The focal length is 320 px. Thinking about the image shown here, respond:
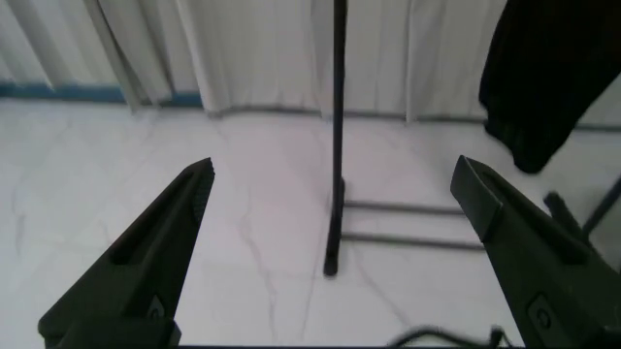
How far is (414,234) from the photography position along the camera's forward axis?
1010 mm

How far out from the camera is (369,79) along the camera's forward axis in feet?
4.96

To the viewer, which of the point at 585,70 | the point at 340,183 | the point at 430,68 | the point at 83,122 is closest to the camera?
the point at 585,70

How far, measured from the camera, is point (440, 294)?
84.5 cm

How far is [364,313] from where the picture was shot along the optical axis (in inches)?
31.95

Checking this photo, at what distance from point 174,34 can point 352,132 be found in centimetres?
94.3

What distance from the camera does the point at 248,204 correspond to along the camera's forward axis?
1.14 metres

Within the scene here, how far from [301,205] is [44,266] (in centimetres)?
81.5

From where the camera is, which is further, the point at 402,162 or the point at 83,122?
the point at 83,122

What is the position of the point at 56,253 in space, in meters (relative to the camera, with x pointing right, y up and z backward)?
(-0.795, -0.246, -0.983)

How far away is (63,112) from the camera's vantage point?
172.5cm

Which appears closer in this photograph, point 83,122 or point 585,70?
point 585,70

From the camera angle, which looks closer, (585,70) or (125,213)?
(585,70)

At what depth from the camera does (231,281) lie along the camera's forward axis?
897 mm

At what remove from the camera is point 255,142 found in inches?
57.04

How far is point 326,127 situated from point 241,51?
0.55 meters

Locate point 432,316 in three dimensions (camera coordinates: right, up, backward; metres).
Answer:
(0.312, -0.358, -0.799)

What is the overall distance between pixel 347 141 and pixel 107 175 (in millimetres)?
1028

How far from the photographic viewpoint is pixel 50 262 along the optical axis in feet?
3.14

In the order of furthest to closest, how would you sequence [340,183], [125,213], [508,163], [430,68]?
[430,68]
[508,163]
[125,213]
[340,183]

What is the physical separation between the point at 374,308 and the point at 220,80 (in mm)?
1258

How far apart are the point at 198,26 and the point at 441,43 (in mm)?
1048

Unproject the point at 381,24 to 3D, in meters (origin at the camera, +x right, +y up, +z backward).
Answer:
(0.314, 0.654, -1.362)
